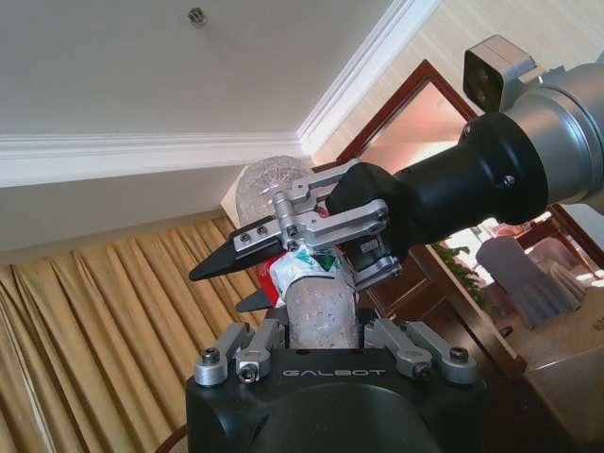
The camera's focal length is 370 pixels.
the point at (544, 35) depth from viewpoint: 1.682 metres
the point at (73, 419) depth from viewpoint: 1.771 metres
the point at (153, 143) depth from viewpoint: 2.077 metres
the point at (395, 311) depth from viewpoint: 2.180 metres
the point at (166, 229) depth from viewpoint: 2.757 metres
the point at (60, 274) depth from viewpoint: 2.158 metres
